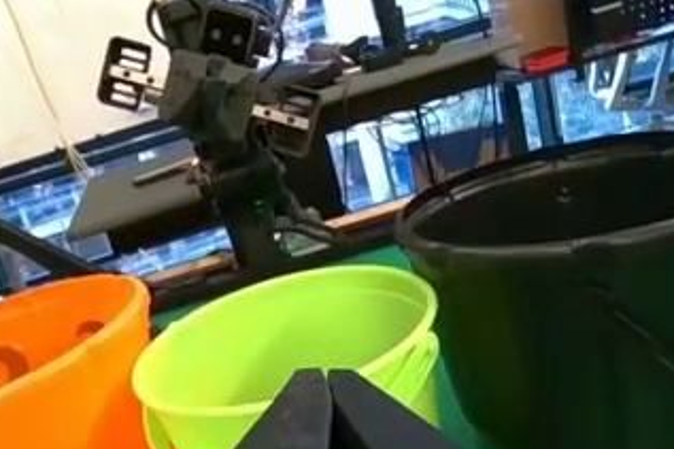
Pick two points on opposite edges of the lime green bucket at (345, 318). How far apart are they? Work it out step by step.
True size ~ 12.2 cm
Opposite edges: (145, 405), (431, 331)
Size in the image = sqrt((431 - 145)**2 + (405 - 331)**2) = 295 px
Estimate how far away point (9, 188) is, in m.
3.566
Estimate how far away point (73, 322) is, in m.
0.454
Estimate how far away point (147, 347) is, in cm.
35.1
